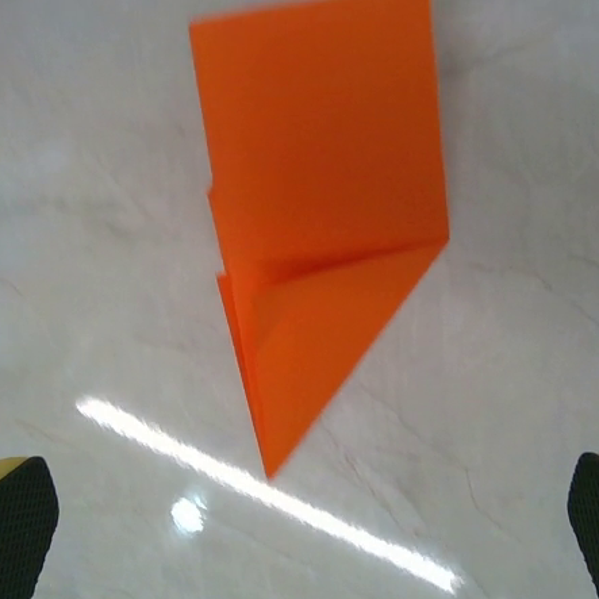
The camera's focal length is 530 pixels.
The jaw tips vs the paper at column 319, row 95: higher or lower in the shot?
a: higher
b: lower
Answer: b
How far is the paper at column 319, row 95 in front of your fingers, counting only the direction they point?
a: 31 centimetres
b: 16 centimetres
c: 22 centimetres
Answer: b
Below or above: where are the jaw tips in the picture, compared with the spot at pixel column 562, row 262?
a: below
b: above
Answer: a
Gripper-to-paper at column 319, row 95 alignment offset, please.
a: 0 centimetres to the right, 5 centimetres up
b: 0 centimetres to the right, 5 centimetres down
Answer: a
